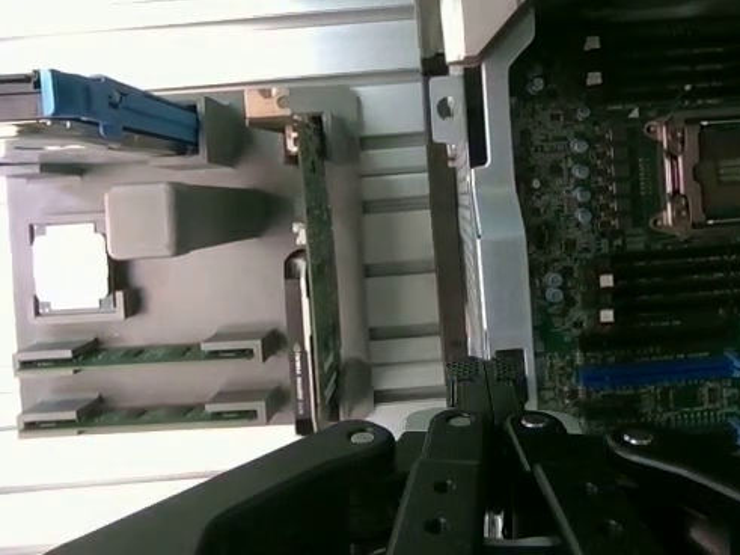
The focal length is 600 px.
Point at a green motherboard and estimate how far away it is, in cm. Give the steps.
Location: (722, 174)
Edge pixels: (719, 20), (719, 436)
Size in pixels = 436 − 20 = 416 px
Real size ≈ 25.1 cm
Distance from the camera = focal length × real size ÷ size in pixels = 600 × 25.1 ÷ 416 = 36.2 cm
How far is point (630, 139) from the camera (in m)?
0.35
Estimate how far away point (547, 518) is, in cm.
8.3
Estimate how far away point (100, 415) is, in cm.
35.2
